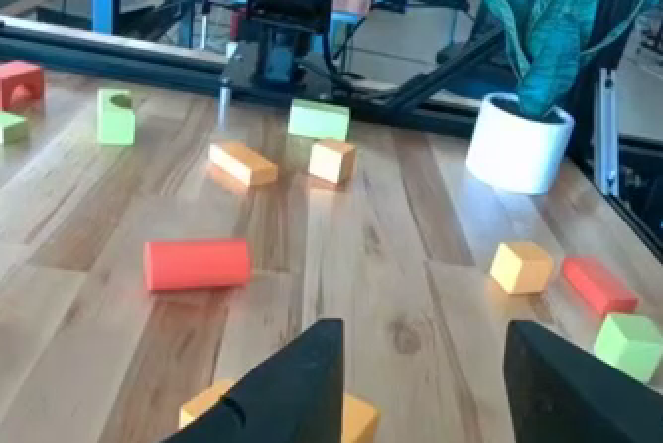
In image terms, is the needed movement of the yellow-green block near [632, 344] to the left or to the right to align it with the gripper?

left

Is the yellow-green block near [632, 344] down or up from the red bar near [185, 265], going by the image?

down

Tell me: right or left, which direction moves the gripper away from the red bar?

right

